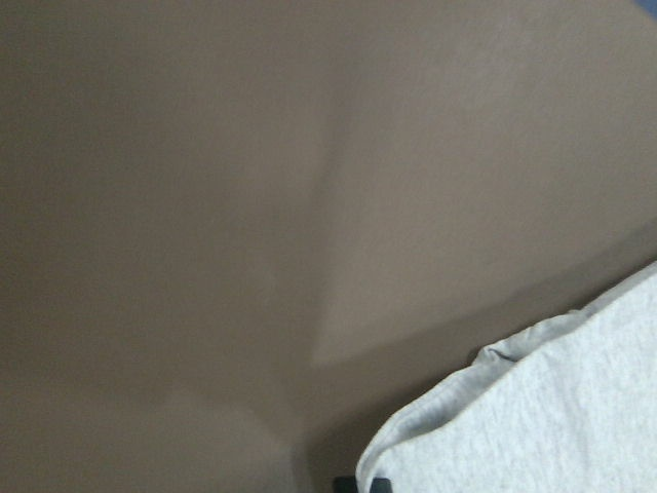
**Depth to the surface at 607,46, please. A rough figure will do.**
Depth: 22 centimeters.

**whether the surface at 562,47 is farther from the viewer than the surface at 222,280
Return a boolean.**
True

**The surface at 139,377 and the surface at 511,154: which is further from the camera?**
The surface at 511,154 is the farther one.

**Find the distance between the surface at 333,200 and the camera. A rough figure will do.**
Somewhere near 18 centimeters.

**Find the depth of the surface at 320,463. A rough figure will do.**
The camera is 19 centimeters from the surface at 320,463.

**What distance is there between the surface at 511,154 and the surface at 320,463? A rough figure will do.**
~15 centimeters

